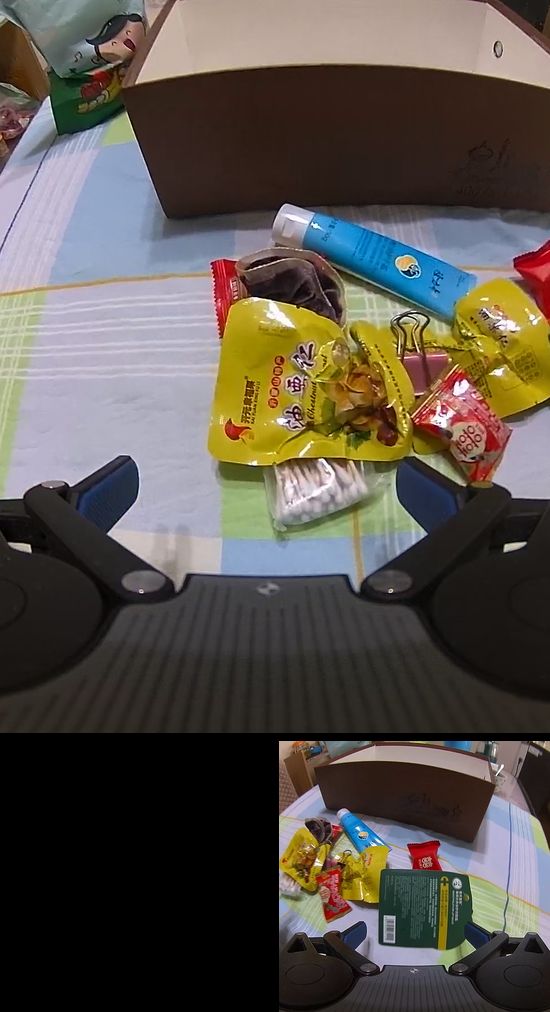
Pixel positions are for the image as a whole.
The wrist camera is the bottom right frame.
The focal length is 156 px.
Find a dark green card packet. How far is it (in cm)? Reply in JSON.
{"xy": [425, 908], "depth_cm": 17.2}
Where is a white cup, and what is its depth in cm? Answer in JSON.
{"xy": [501, 781], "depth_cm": 33.5}
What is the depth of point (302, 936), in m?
0.071
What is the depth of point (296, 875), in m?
0.184
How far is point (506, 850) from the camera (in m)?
0.253
